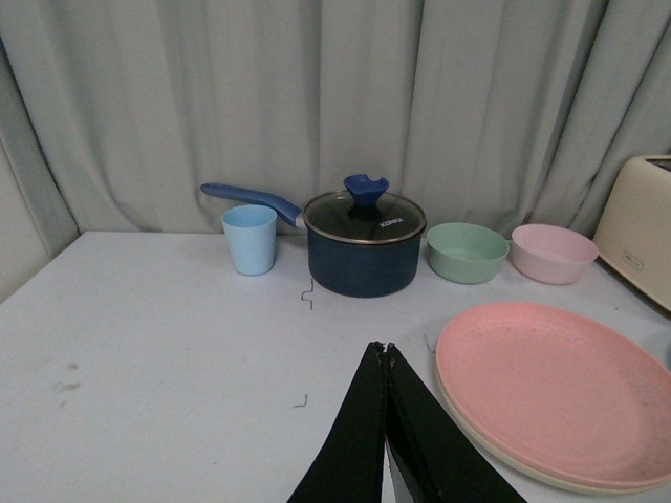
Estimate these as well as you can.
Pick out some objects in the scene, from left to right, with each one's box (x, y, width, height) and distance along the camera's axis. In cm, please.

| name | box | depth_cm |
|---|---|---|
| dark blue saucepan | [200, 175, 226, 123] | 53.5 |
| light blue cup | [221, 204, 56, 72] | 55.6 |
| green bowl | [427, 222, 83, 62] | 66.1 |
| pink plate | [436, 303, 235, 191] | 41.3 |
| pink bowl | [511, 224, 88, 61] | 66.4 |
| beige toaster | [593, 155, 78, 156] | 58.5 |

